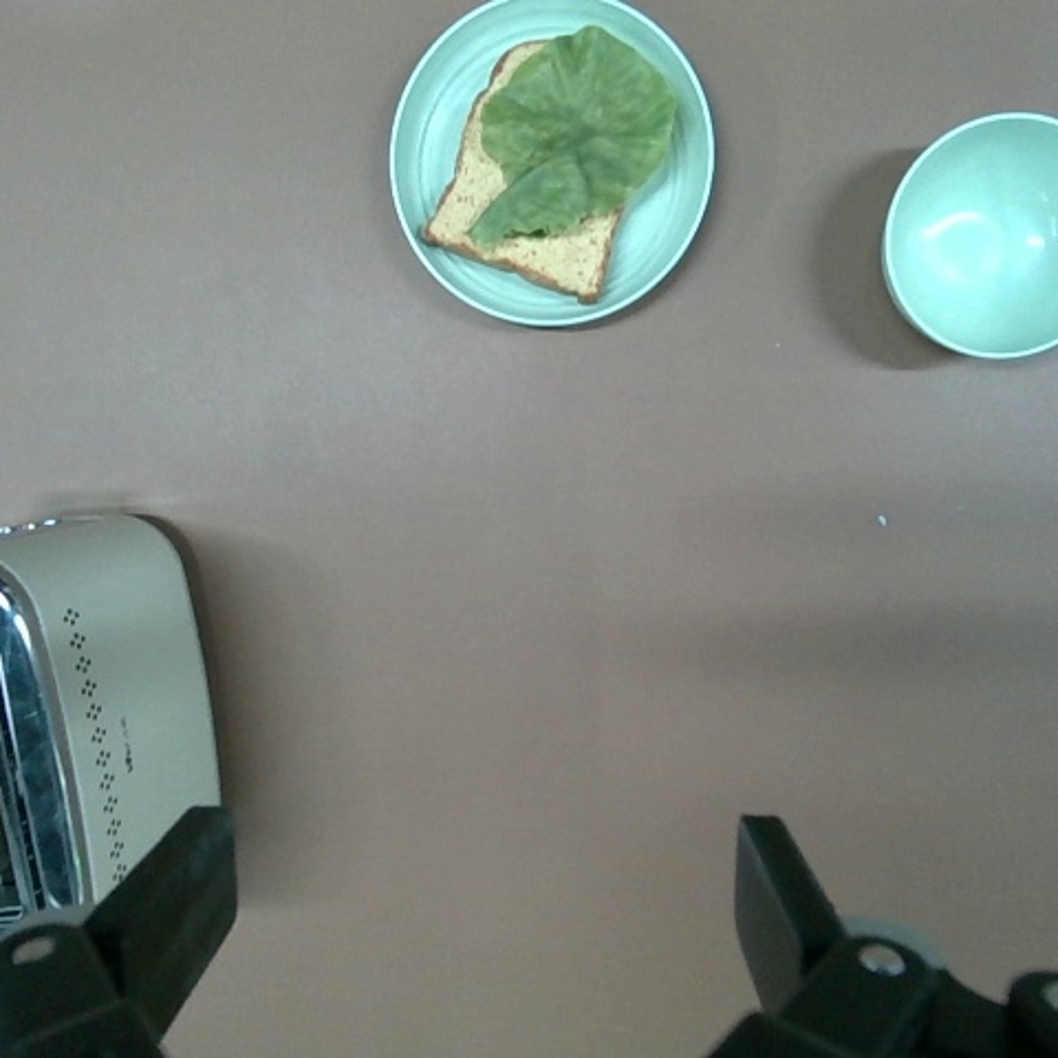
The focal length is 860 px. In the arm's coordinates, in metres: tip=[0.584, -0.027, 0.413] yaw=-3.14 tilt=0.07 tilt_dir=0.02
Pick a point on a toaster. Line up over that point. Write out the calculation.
Toaster: at (25, 726)
Spot straight below the gripper: (569, 575)
Gap right in the image ~ -0.267 m
Gap up in the image ~ -0.052 m
Image right, in the arm's axes = (cos(yaw), sin(yaw)) = (cos(-3.14), sin(-3.14)) = (-1.000, -0.002)
Image up, in the arm's axes = (-sin(yaw), cos(yaw)) = (0.002, -1.000)
Move = gap right * image right + gap up * image up = -0.267 * (-1.000, -0.002) + (-0.052) * (0.002, -1.000) = (0.267, 0.053) m
Goal = tip + move = (0.584, -0.027) + (0.267, 0.053) = (0.851, 0.026) m
Distance to move = sqrt(0.267**2 + 0.053**2) = 0.272 m
Lined up already (within 0.02 m)? 0.272 >= 0.02, so no
